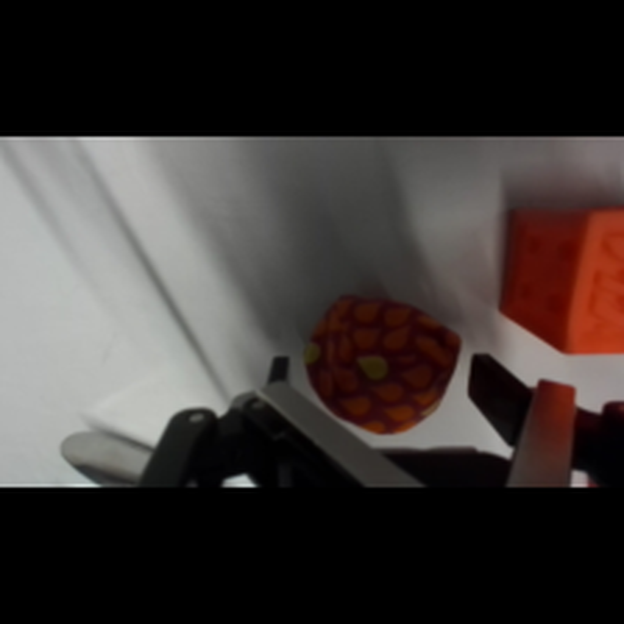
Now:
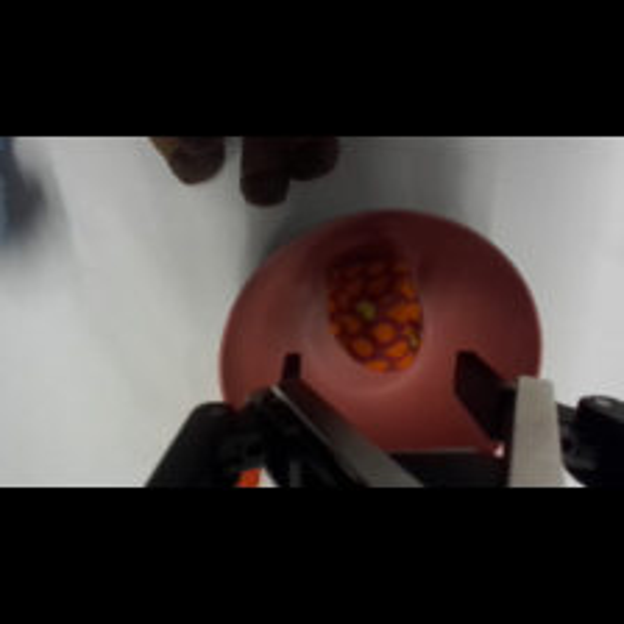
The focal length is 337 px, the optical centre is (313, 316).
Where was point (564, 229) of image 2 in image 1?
out of view
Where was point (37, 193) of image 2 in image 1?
out of view
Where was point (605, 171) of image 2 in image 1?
out of view
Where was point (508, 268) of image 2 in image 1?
out of view
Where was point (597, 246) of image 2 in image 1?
out of view
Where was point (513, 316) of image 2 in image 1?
out of view
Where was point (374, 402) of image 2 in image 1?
out of view
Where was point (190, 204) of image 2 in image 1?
out of view
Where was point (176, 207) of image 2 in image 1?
out of view
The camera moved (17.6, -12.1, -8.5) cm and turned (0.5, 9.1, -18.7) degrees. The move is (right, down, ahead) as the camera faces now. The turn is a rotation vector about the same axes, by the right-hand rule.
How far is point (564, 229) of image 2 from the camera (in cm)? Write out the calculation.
Match in image 1: out of view, so can't triangulate
Depth by eye ~ 22.2 cm
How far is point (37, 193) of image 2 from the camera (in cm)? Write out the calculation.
Match in image 1: out of view, so can't triangulate
Depth by eye ~ 20.6 cm
